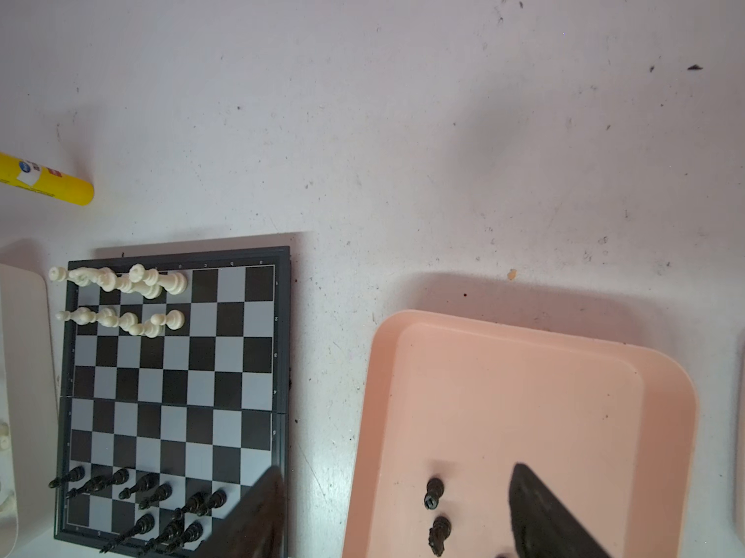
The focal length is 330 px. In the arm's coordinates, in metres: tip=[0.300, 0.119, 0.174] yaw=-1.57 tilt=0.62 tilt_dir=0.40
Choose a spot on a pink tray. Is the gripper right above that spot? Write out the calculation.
Pink tray: at (484, 397)
Where the gripper would land: (448, 388)
Gap right in the image ≈ 0.025 m
Gap up in the image ≈ -0.004 m
Image right, in the arm's axes = (cos(yaw), sin(yaw)) = (cos(-1.57), sin(-1.57)) = (0.001, -1.000)
Image up, in the arm's axes = (-sin(yaw), cos(yaw)) = (1.000, 0.001)
Move = gap right * image right + gap up * image up = 0.025 * (0.001, -1.000) + (-0.004) * (1.000, 0.001) = (-0.004, -0.025) m
Goal = tip + move = (0.300, 0.119) + (-0.004, -0.025) = (0.296, 0.094) m
Distance to move = sqrt((-0.004)^2 + (-0.025)^2) = 0.025 m
Lined up (within 0.02 m)? 0.025 >= 0.02, so no
